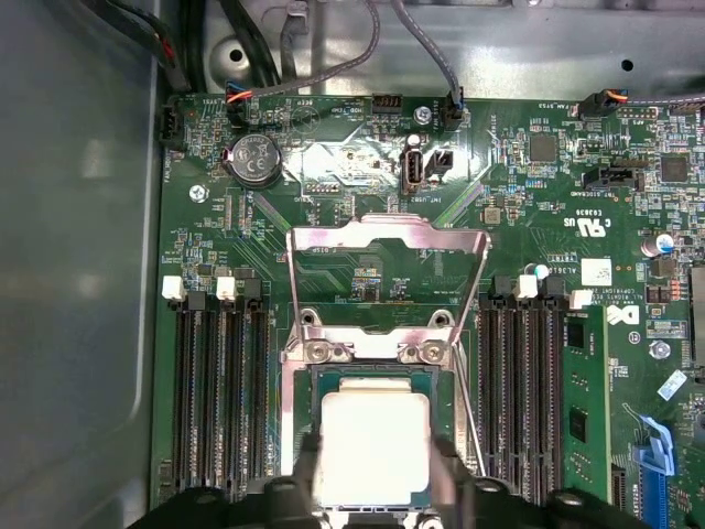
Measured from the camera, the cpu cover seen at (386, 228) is 0.127 m away.
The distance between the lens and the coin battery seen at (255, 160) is 0.179 m.
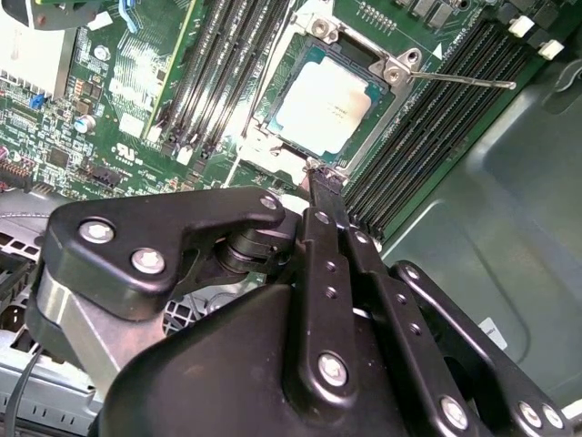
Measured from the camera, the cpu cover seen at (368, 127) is 0.212 m away.
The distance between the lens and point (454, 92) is 0.199 m.
